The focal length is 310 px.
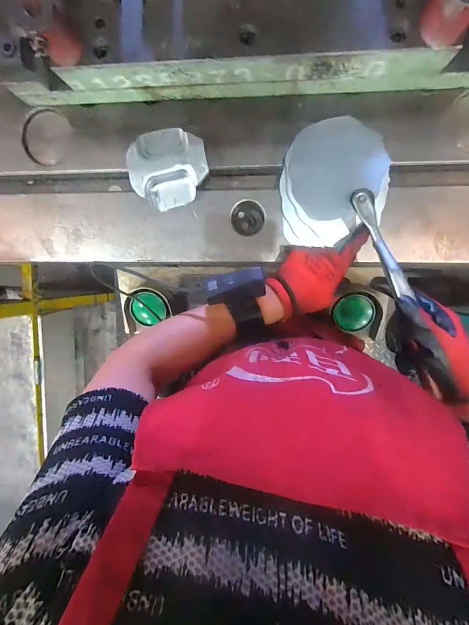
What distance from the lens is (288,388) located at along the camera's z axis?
0.775ft

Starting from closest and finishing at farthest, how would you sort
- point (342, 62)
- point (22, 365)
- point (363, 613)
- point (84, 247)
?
point (363, 613) → point (342, 62) → point (84, 247) → point (22, 365)

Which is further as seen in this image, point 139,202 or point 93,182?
point 93,182

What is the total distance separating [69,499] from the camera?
0.207 meters

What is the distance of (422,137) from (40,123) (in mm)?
583

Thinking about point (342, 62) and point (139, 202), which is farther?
point (139, 202)

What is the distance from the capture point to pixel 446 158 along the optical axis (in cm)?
45.9

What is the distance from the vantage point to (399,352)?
1.247 feet

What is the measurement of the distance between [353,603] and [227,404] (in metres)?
0.122

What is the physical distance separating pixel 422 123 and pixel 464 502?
0.483m

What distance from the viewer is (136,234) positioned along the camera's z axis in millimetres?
510

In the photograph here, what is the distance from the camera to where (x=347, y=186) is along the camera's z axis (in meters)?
0.427

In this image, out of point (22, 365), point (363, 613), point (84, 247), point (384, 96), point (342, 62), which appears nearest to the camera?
point (363, 613)

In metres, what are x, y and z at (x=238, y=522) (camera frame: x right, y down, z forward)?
(0.002, 0.121, 0.180)

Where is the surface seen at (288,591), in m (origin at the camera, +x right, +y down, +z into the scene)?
(0.028, 0.144, 0.162)

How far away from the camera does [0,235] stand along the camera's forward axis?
51.6cm

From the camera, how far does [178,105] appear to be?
1.554ft

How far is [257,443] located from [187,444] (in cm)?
4.6

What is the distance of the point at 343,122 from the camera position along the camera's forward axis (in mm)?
415

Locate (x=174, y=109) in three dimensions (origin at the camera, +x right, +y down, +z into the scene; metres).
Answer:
(-0.091, -0.309, 0.477)

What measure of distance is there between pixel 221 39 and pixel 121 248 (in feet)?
1.025

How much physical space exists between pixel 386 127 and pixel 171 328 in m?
0.424

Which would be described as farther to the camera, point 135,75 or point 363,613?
point 135,75
